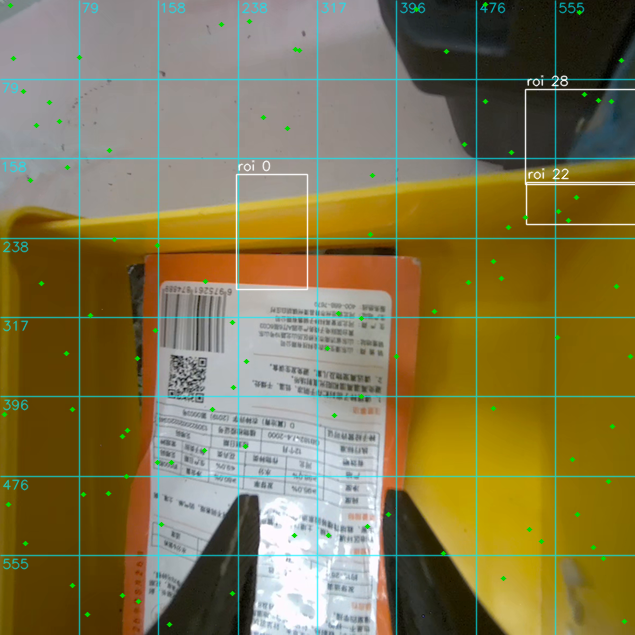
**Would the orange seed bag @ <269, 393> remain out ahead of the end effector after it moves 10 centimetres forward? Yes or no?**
No.

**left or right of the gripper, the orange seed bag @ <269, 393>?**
Left.

